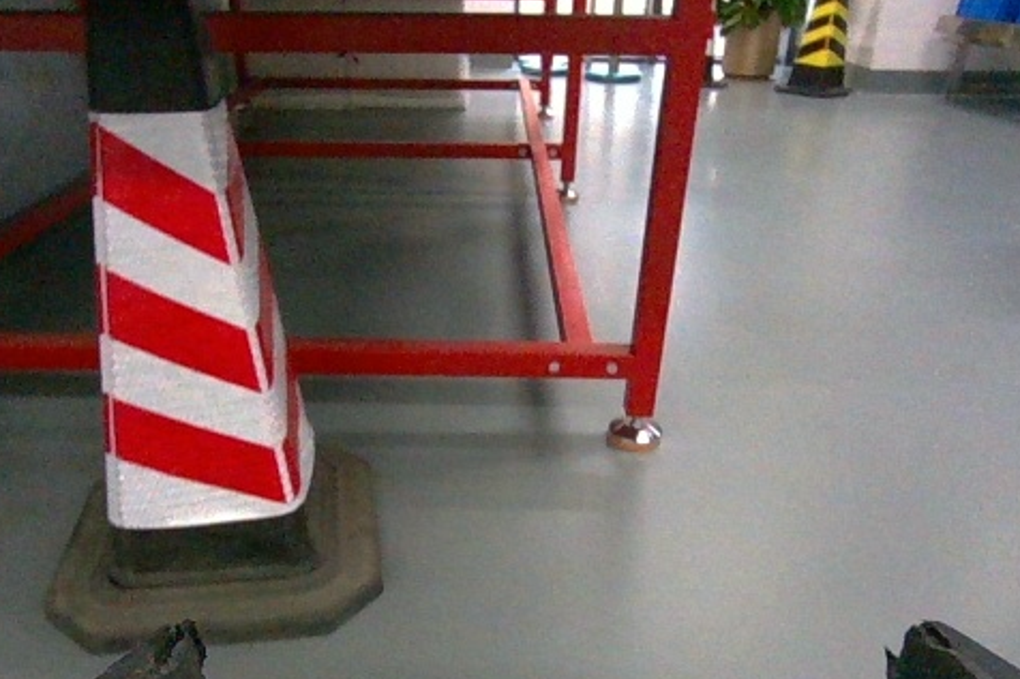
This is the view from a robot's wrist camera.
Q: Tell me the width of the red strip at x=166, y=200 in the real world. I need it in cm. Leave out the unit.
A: 5.1
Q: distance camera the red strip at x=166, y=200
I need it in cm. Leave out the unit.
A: 78.7
